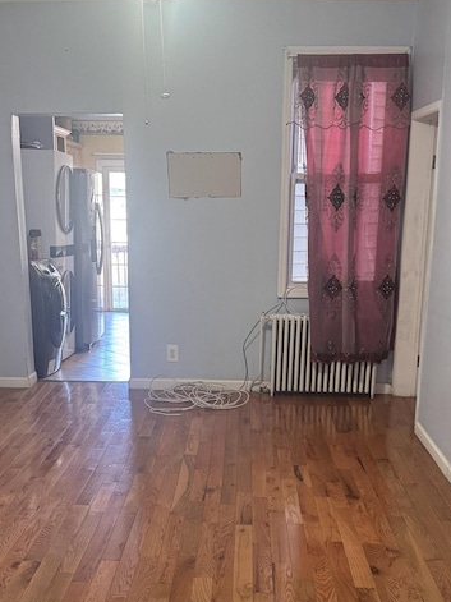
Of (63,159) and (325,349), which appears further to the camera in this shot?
(63,159)

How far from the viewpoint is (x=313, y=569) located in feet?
9.11

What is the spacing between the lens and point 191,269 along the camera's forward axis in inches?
211

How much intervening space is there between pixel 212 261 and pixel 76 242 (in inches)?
89.8

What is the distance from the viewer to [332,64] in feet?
16.7

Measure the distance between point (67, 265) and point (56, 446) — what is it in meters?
2.80

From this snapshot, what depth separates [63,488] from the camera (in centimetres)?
356

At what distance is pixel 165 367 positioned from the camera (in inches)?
216

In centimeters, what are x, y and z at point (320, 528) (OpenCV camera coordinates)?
(43, 102, 315)

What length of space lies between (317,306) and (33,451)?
87.4 inches

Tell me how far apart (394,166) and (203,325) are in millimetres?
1735

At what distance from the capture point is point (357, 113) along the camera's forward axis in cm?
507

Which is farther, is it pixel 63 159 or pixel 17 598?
pixel 63 159

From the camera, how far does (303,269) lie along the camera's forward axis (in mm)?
5383

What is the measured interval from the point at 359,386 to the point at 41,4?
3511 millimetres

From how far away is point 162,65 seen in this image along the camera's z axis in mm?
5237

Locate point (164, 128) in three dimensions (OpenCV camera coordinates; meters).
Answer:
(-0.44, -1.20, 5.28)

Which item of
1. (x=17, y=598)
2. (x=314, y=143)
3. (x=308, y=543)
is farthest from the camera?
(x=314, y=143)

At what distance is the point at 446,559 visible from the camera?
2.86m

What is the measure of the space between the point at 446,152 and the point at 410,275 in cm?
121

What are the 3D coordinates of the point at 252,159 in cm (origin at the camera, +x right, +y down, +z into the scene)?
(19, -99, 528)

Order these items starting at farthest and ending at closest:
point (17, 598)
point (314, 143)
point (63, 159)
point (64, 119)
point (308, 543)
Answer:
point (64, 119), point (63, 159), point (314, 143), point (308, 543), point (17, 598)

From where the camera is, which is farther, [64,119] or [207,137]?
[64,119]
